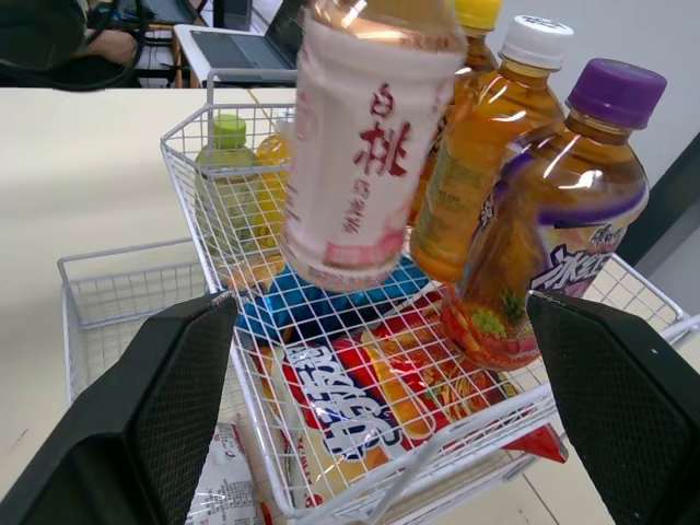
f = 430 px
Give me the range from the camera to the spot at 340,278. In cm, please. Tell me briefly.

The camera is 20.4 centimetres from the spot at 340,278.

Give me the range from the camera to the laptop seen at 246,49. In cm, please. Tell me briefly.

The camera is 112.4 centimetres from the laptop seen at 246,49.

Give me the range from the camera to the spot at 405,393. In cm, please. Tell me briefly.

The camera is 28.1 centimetres from the spot at 405,393.

